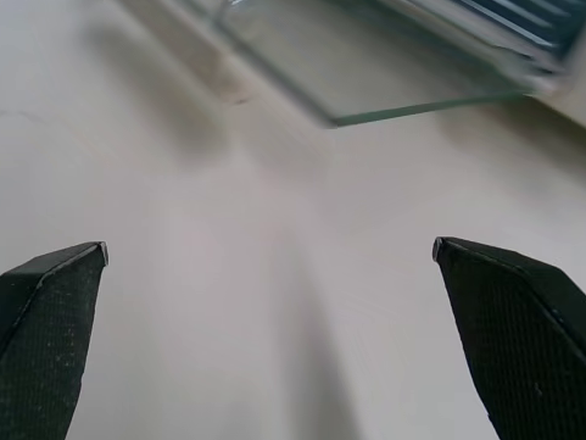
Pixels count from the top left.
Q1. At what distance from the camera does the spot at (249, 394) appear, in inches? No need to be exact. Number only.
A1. 6

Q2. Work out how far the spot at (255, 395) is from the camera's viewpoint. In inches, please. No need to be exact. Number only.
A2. 6

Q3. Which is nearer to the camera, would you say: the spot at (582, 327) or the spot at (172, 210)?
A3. spot at (582, 327)

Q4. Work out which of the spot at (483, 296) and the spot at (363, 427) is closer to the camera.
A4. spot at (483, 296)

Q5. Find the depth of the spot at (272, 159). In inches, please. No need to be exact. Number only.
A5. 9

